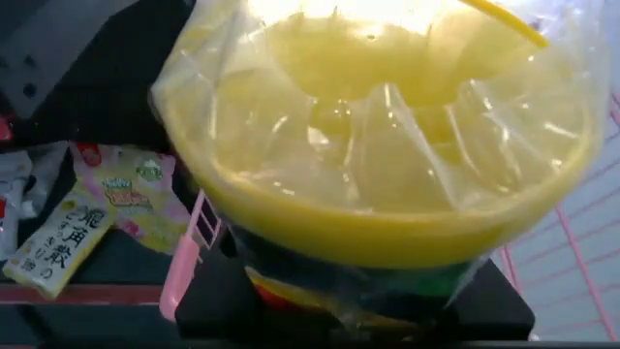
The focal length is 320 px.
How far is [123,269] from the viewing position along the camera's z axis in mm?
545

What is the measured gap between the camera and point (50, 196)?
639 mm

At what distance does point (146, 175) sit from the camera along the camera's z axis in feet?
1.415

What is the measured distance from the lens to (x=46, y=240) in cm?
55.7

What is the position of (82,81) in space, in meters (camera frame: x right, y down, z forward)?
(-0.401, -0.167, 0.568)

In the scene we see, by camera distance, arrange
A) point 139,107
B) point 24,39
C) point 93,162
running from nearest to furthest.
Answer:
point 24,39 → point 93,162 → point 139,107

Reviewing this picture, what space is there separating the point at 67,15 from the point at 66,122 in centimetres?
54.0

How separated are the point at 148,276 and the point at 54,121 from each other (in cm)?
39.9

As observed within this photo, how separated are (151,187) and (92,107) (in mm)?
314

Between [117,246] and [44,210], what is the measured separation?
0.612 ft

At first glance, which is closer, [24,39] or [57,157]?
[24,39]

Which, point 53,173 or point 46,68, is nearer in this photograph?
point 46,68

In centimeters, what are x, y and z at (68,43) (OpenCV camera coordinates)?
(-17.0, -9.4, 22.6)

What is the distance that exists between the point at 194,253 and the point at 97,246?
35.6cm

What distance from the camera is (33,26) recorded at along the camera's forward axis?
0.650ft

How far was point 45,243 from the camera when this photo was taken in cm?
55.4

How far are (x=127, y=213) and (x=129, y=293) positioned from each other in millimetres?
147

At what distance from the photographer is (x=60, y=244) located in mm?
550

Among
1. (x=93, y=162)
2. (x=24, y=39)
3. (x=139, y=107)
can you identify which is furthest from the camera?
(x=139, y=107)

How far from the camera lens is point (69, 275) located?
0.524m

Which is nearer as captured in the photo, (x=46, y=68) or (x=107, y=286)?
(x=46, y=68)

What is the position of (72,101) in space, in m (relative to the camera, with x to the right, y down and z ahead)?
(-0.451, -0.143, 0.612)

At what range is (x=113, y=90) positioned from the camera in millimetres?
580
